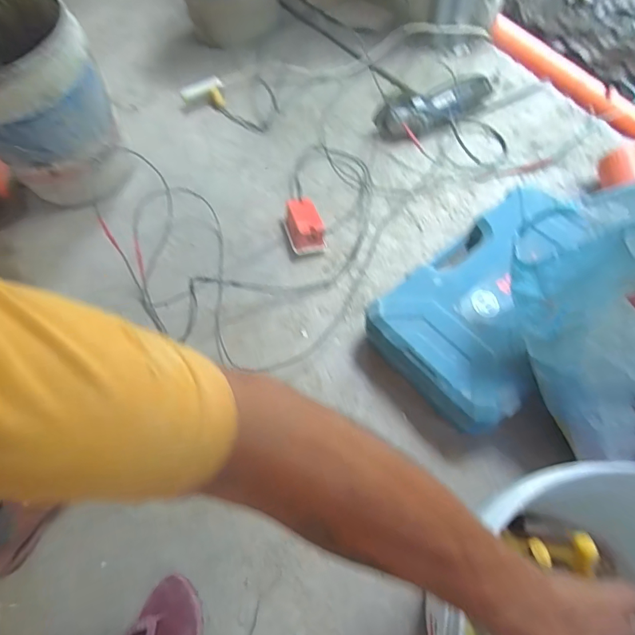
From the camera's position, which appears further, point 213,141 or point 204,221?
point 213,141

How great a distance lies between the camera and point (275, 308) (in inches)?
32.60

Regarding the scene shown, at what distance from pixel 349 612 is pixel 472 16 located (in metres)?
1.350

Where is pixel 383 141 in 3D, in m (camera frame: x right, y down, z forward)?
(0.158, -0.422, 1.005)

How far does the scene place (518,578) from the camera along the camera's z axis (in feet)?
0.776

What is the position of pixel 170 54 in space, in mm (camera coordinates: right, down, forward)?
(-490, -876, 1394)

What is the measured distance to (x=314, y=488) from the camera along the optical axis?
0.642 ft

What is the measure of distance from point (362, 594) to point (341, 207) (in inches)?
28.92

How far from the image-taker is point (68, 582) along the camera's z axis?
0.638 m

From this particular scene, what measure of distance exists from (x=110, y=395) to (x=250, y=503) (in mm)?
100

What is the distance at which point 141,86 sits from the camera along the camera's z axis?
124.3 cm

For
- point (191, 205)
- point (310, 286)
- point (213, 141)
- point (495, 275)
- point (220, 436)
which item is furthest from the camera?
point (213, 141)

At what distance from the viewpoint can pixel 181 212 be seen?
0.934 m

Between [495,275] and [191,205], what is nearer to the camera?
[495,275]

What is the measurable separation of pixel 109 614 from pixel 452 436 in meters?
0.585

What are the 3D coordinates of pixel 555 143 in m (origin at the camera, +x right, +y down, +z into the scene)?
(0.527, -0.384, 0.927)

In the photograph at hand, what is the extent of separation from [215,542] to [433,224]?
724 millimetres

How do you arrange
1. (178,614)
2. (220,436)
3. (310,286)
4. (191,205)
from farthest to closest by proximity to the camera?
(191,205) → (310,286) → (178,614) → (220,436)

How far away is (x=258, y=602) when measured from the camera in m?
0.594

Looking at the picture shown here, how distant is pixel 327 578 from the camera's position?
0.610 metres

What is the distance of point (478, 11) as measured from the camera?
42.81 inches

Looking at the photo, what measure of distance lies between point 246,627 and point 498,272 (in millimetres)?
652

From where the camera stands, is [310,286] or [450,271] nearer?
[450,271]
